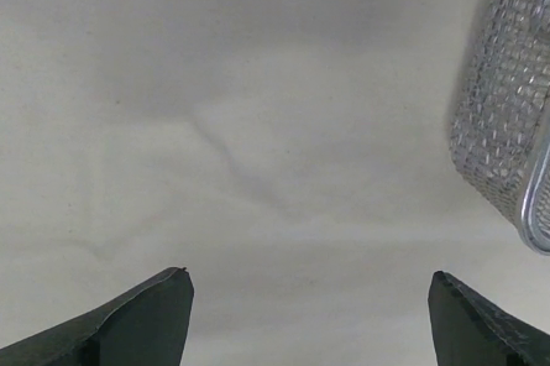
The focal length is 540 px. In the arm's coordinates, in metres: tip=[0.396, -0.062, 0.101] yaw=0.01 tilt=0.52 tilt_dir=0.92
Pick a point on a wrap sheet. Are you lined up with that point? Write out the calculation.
Wrap sheet: at (125, 97)
Spot straight below the gripper: (247, 168)
Error right in the picture ≈ -0.043 m
Error up in the picture ≈ 0.033 m
Picture right, in the arm's axes = (cos(yaw), sin(yaw)) = (cos(0.01), sin(0.01)) = (1.000, 0.010)
Picture up, in the arm's axes = (-sin(yaw), cos(yaw)) = (-0.010, 1.000)
Move = error right × picture right + error up × picture up = -0.043 × (1.000, 0.010) + 0.033 × (-0.010, 1.000) = (-0.043, 0.033) m
Target = tip + move = (0.396, -0.062) + (-0.043, 0.033) = (0.353, -0.029) m
Length of the move = √((-0.043)² + 0.033²) = 0.054 m
Lined up (within 0.02 m)? 0.054 ≥ 0.02, so no
